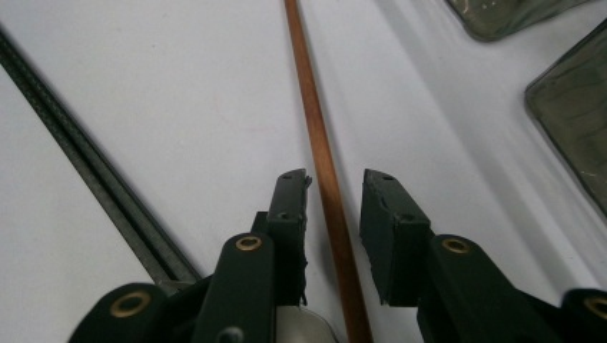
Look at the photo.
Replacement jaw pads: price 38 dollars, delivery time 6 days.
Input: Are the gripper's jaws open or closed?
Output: Open, with a gap between the jaws
Input: How far away from the viewer does the brown chopstick near (324, 167) sit?
Output: Close to 126 millimeters.
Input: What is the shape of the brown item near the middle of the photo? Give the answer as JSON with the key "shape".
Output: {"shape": "long, thin and straight"}
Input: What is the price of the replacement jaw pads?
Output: The replacement jaw pads cost 38 dollars.
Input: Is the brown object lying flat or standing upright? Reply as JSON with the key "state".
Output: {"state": "lying flat"}
